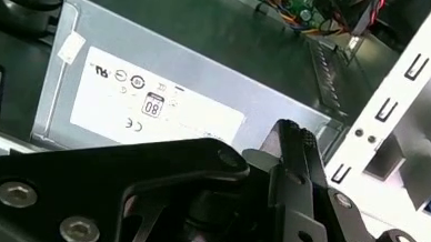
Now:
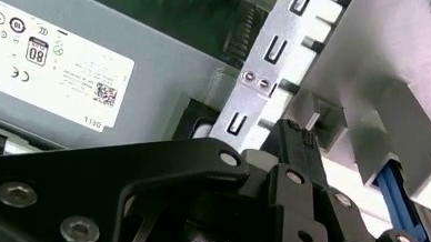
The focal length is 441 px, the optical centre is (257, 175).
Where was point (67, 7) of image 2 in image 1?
[186, 66]
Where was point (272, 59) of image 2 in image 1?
[382, 118]
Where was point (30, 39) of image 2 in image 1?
[148, 94]
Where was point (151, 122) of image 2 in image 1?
hidden
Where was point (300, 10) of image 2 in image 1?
[413, 76]
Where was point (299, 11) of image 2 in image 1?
[412, 77]
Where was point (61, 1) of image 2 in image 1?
[182, 61]
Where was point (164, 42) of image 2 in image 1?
[275, 98]
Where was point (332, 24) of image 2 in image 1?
hidden
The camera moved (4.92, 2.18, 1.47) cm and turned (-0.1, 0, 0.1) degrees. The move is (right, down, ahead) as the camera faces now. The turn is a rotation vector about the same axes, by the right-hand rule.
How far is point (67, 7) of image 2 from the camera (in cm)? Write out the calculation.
Match in image 1: (186, 66)
Lens distortion: small
With the camera's turn undone = (186, 66) rotated by (0.1, 0, -0.1) degrees = (186, 65)
Disparity in x = 186 - 67 = 119 px
Pixels from centre = 186 - 257 = -71 px
Depth = (focal length * move right - pixels from centre * move ahead) / disparity = (441 * 4.92 - (-71) * 1.47) / 119 = (2169.72 - (-104.37)) / 119 = 2274.09 / 119 = 19.1 cm
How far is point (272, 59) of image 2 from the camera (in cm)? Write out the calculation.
Match in image 1: (382, 118)
Lens distortion: small
With the camera's turn undone = (382, 118) rotated by (0.1, 0, -0.1) degrees = (382, 117)
Disparity in x = 382 - 272 = 110 px
Pixels from centre = 382 - 257 = 125 px
Depth = (focal length * move right - pixels from centre * move ahead) / disparity = (441 * 4.92 - 125 * 1.47) / 110 = (2169.72 - 183.75) / 110 = 1985.97 / 110 = 18.1 cm
